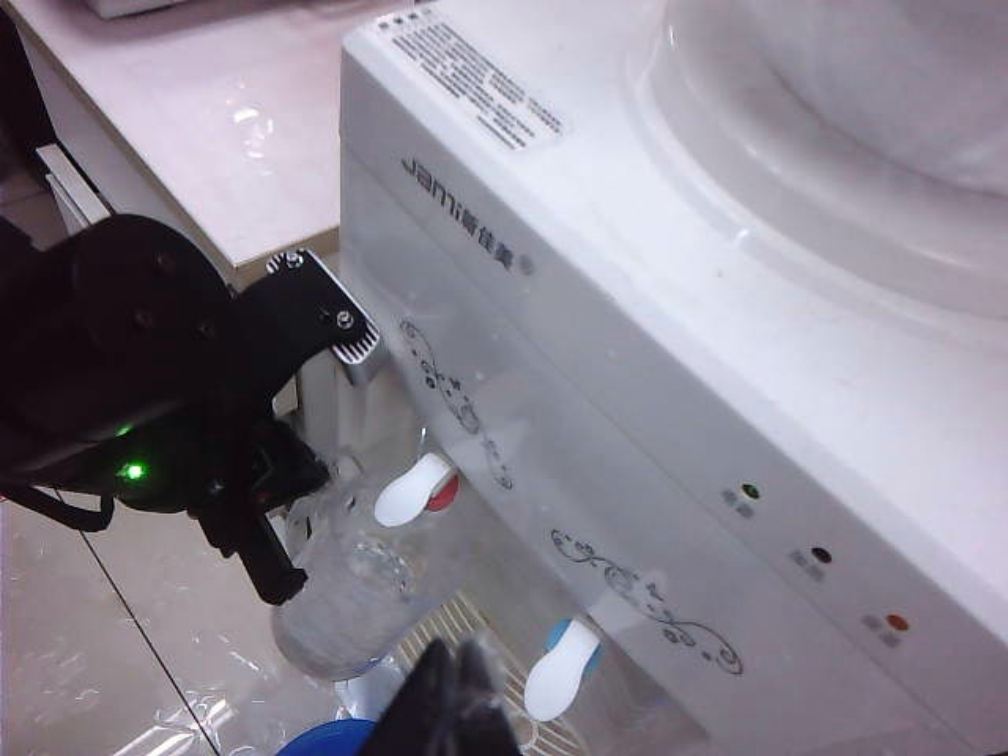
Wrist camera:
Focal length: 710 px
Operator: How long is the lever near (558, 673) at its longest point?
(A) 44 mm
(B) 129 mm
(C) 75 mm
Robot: (A)
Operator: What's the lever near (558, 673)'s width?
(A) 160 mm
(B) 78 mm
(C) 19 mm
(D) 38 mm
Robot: (C)
